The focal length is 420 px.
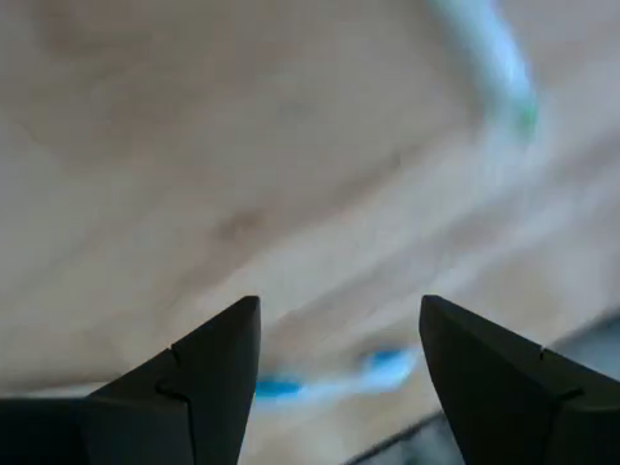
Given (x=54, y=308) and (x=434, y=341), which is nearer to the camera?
(x=434, y=341)

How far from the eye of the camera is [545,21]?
0.142 meters

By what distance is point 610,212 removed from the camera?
0.241 metres

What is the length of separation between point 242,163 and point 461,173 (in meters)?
0.094

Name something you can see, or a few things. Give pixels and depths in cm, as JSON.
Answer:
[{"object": "blurred blue toothbrush", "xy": [382, 372], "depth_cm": 26.0}]

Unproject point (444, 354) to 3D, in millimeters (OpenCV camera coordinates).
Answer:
(30, 27, 92)

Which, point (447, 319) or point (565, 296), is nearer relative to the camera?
point (447, 319)

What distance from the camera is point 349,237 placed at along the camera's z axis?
6.80 inches

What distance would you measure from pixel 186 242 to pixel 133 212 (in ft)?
0.070

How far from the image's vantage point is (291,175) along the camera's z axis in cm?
14.2

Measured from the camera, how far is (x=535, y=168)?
0.191 m

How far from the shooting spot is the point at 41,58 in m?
0.096

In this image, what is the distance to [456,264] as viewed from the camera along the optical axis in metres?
0.216

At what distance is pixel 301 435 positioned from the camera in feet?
0.909

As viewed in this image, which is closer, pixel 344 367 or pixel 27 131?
pixel 27 131

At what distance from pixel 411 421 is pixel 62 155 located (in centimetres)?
31.9

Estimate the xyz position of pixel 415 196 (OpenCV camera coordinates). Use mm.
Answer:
(43, -15, 172)

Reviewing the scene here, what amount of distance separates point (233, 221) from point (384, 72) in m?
0.069
